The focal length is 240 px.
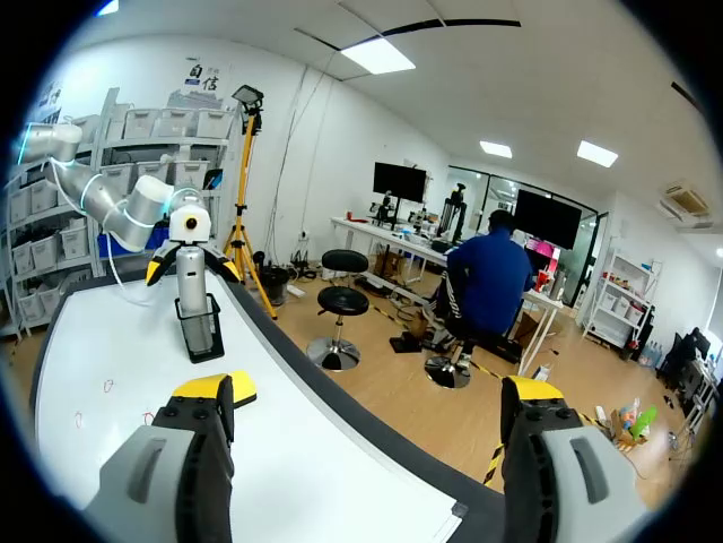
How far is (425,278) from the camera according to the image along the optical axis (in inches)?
150.00

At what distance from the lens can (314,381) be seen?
1.244 ft

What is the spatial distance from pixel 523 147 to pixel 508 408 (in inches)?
179.61

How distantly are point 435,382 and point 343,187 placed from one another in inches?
110.80

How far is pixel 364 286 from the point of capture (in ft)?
9.625

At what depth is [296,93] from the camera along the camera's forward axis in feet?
7.057

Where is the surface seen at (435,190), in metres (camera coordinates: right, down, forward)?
(1.604, -2.033, 5.201)

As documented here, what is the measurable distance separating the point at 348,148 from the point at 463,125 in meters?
2.000

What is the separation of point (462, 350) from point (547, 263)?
1009 millimetres

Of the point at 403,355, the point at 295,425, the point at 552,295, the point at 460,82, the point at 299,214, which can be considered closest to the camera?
the point at 295,425

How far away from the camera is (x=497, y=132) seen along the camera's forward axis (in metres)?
2.933

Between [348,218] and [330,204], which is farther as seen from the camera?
[330,204]

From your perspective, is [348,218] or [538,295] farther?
[348,218]

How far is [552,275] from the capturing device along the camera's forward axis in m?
1.568

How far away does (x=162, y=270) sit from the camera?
297 millimetres

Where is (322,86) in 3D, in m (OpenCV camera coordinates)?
(-0.584, -2.478, 2.335)

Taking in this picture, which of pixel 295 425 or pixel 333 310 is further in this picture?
pixel 333 310

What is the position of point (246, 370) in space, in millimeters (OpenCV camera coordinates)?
(-210, 162, 355)

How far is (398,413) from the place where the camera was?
121.4 centimetres

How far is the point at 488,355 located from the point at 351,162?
3040mm

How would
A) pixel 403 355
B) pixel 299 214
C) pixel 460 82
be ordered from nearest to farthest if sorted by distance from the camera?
1. pixel 403 355
2. pixel 460 82
3. pixel 299 214

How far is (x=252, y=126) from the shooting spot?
1.471 metres

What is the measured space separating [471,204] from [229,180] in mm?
5179
